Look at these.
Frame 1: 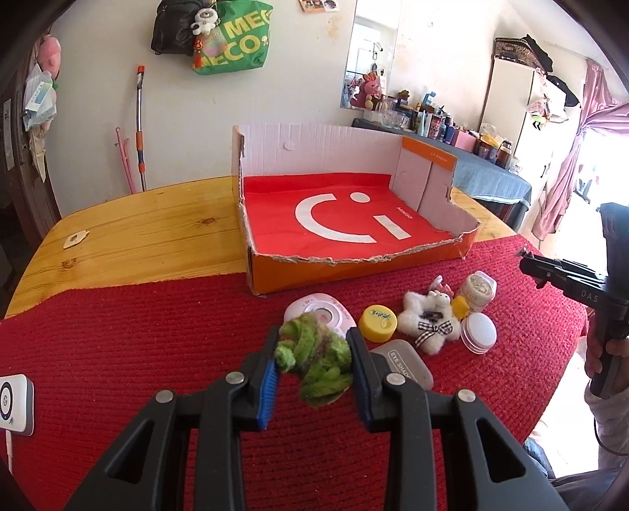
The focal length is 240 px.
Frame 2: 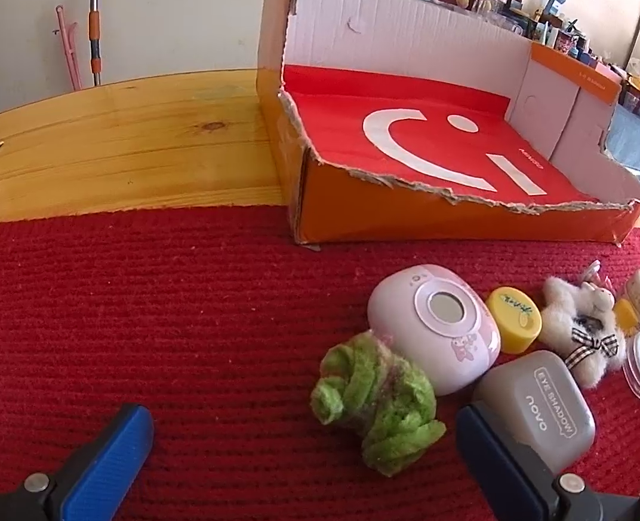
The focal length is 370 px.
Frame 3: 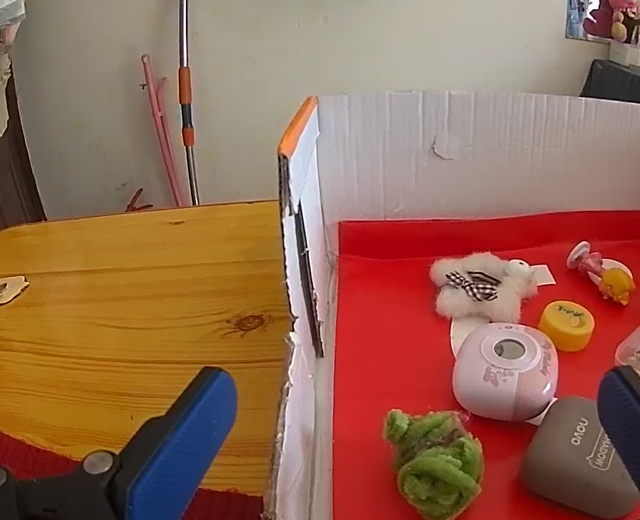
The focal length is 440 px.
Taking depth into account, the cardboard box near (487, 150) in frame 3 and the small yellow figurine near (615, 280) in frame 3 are 115 mm apart.
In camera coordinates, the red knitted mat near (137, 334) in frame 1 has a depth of 155 mm.
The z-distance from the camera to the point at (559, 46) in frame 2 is 999 mm.
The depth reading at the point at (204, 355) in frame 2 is 127 mm.
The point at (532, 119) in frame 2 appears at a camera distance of 330 mm.
